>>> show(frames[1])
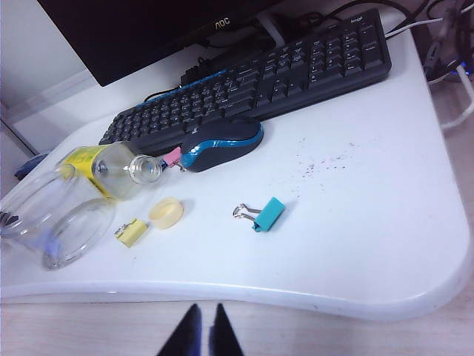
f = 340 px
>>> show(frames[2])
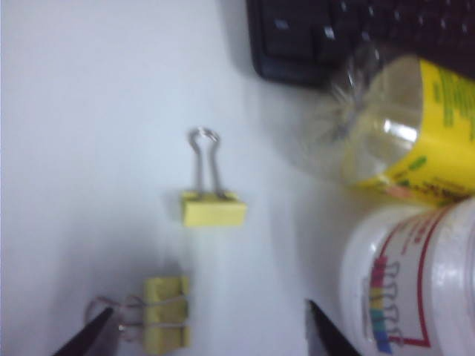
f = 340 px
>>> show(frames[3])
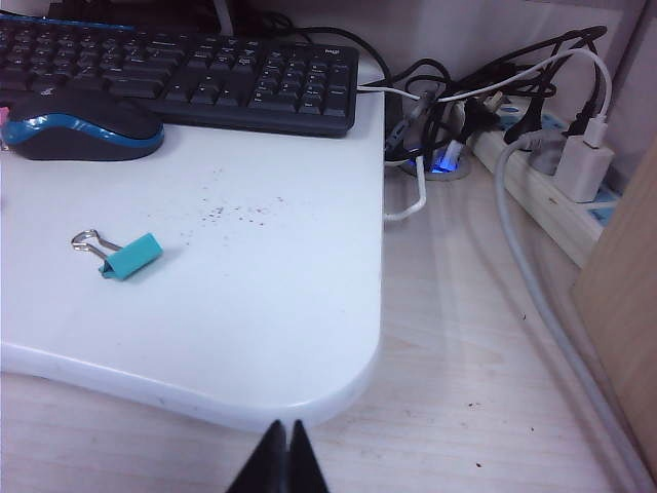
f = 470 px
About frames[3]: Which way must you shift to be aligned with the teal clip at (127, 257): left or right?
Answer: Left
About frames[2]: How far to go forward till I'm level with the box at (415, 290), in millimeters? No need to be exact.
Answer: Around 27 millimeters
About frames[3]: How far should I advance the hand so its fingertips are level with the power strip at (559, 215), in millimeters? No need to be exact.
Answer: Around 259 millimeters
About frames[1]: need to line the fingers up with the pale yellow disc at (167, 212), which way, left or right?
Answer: Left
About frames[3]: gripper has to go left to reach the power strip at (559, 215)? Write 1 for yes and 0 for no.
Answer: 0
